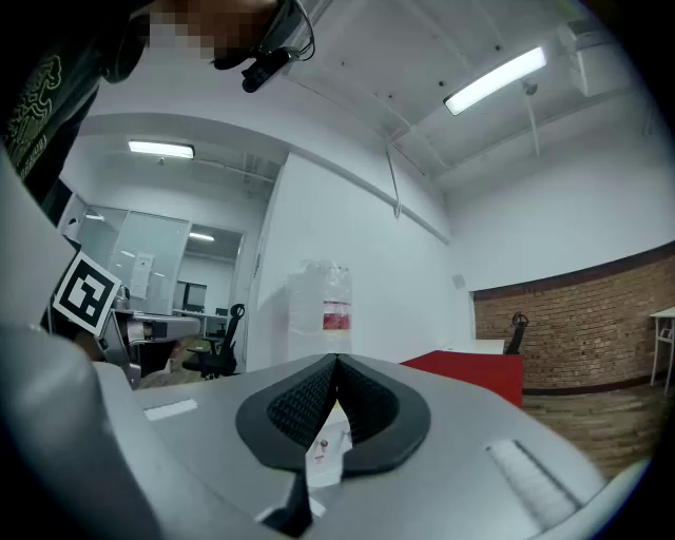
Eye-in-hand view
Check whether the bottle at (323,304) lies at a greater depth than the spot at pixel (364,150). Yes or no?

No

Check whether the spot at pixel (363,129) lies at a greater depth than the spot at pixel (468,306). Yes or no?

No

Check whether the spot at pixel (444,162) lies at a greater depth than the spot at pixel (400,301). Yes or no?

Yes

Camera-to-spot at pixel (228,333) range? Tell me briefly.

Maybe 5.1 ft.

I'd like the distance from the camera to the spot at pixel (446,274). Tell me briefly.

The camera is 5.8 ft from the spot at pixel (446,274).

Length of the straight line joining the bottle at (323,304) and the spot at pixel (228,333)? Tell me briefly.

I get 5.6 ft.

Say how far the spot at pixel (446,274) is from the spot at pixel (400,301). Tell me briefly.

Looks like 3.6 ft.

